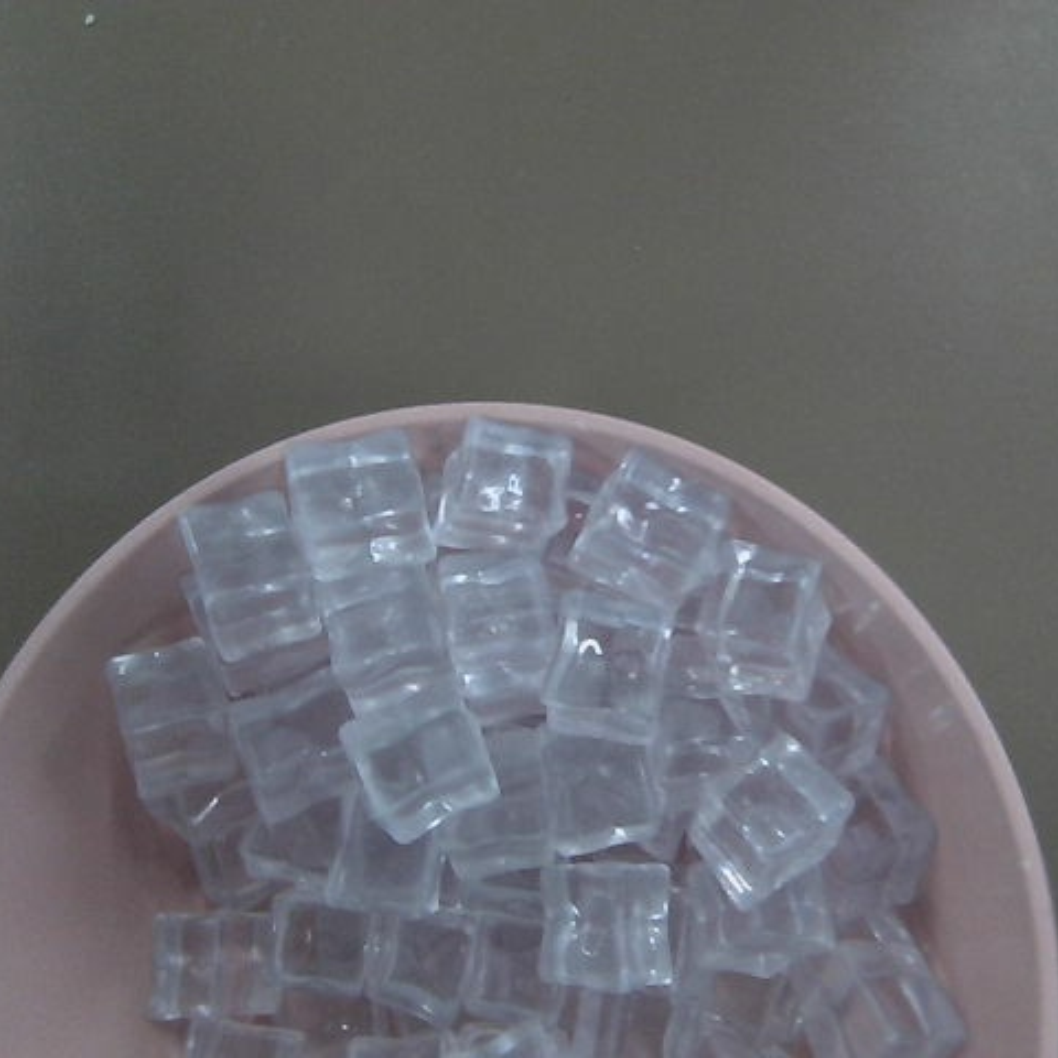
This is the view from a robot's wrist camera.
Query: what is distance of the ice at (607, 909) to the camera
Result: Somewhere near 21.3 cm.
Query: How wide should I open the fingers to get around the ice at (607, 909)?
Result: That'd be about 2.5 cm.
